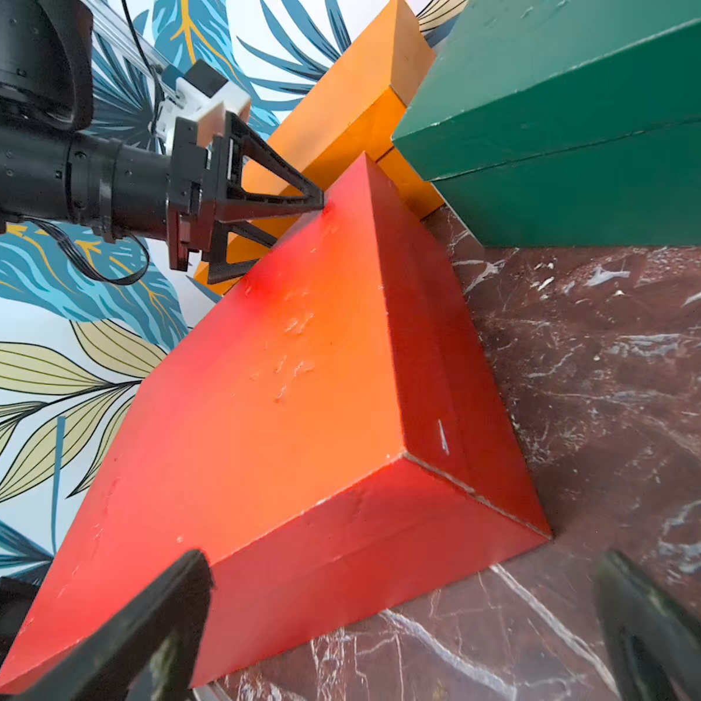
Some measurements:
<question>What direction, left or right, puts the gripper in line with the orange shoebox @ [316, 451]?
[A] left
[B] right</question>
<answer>[A]</answer>
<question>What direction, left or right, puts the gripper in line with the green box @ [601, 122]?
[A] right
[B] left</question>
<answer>[A]</answer>
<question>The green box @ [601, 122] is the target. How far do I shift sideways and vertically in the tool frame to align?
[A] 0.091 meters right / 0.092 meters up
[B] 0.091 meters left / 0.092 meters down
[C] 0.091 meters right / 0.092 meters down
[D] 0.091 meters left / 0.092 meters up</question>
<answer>[A]</answer>
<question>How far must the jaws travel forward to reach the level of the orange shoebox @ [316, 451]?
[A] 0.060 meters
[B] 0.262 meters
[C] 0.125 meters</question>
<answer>[A]</answer>
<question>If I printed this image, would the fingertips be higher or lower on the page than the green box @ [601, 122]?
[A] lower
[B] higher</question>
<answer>[A]</answer>
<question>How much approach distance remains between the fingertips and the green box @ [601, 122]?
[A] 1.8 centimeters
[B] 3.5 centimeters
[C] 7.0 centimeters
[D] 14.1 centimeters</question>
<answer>[D]</answer>
